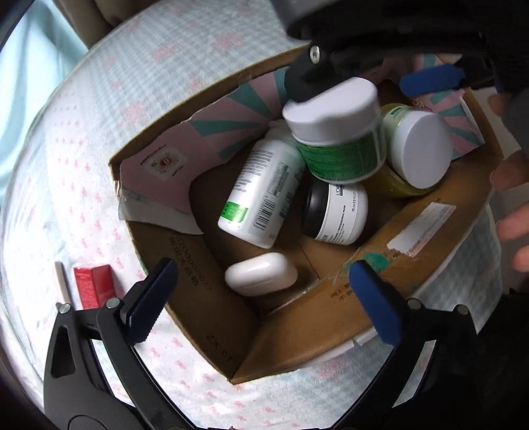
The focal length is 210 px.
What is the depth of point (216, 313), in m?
0.131
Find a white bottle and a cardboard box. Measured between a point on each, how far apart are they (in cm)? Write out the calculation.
White bottle: at (258, 205), depth ≈ 15.0 cm
Cardboard box: at (245, 347), depth ≈ 12.6 cm
Gap in the image plane ≈ 10.8 cm
Depth gap = 15.0 - 12.6 = 2.4 cm
Distance = √(gap in the image plane² + depth gap²) = √(10.8² + 2.4²) = 11.1 cm
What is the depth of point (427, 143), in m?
0.123
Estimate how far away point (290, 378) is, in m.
0.171
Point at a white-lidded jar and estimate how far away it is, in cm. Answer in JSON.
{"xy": [337, 129], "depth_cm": 10.8}
